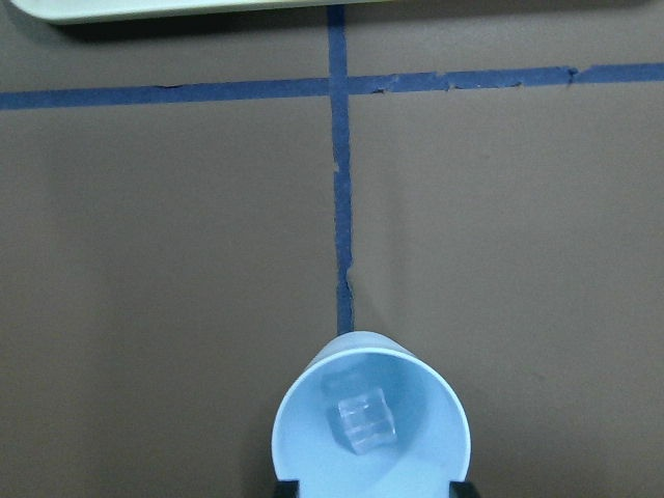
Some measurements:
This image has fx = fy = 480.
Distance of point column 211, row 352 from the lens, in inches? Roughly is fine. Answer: 11 in
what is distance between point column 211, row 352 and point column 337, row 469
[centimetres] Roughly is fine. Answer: 9 cm
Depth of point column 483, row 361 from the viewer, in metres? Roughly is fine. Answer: 0.26 m
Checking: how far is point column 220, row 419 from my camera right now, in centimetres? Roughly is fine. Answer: 27 cm
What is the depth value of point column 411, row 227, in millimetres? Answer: 263 mm
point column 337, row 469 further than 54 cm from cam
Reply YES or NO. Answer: NO
